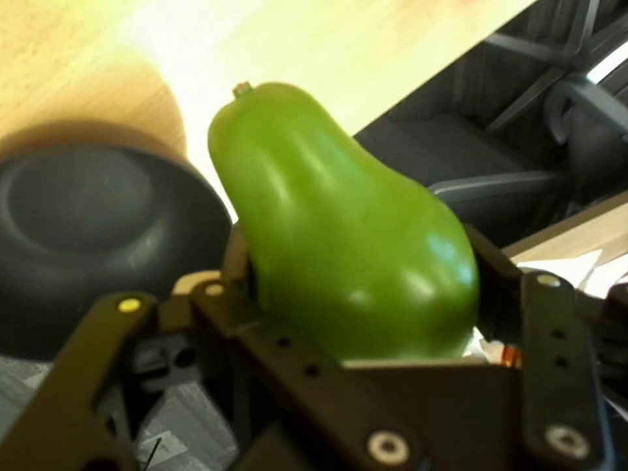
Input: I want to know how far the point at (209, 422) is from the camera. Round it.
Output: It's 241 centimetres away.
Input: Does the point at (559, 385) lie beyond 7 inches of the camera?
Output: nope
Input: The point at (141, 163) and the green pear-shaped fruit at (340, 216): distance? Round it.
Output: Best guess: 22 centimetres.
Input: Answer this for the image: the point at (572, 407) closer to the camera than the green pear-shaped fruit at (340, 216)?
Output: yep
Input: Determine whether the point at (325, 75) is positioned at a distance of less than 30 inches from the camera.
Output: yep
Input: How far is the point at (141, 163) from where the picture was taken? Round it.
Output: 31 centimetres from the camera.
